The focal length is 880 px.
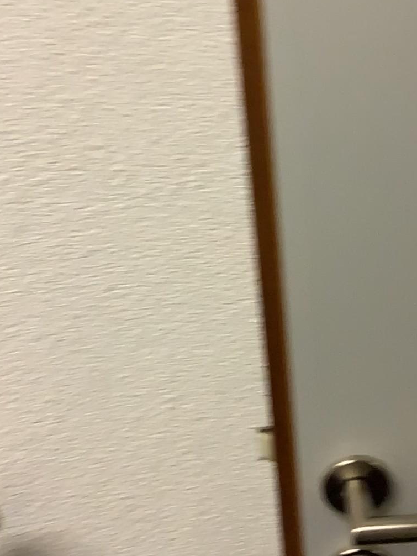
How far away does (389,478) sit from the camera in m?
0.67

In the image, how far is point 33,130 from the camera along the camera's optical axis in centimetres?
81

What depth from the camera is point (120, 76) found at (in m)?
0.80

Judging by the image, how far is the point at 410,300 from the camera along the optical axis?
595 mm

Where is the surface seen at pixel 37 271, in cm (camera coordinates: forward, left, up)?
(88, 17, 1)

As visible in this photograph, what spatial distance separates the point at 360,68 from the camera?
1.72 feet

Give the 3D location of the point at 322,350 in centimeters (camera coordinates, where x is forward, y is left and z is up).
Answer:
(62, -8, -5)

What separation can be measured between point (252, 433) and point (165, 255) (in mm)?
253

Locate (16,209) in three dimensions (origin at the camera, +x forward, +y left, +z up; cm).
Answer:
(85, 18, 7)

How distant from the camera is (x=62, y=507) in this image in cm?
102

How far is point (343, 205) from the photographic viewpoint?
0.57m

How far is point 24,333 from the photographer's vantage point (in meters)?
0.91

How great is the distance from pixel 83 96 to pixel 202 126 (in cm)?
11

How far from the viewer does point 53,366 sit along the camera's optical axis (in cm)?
94
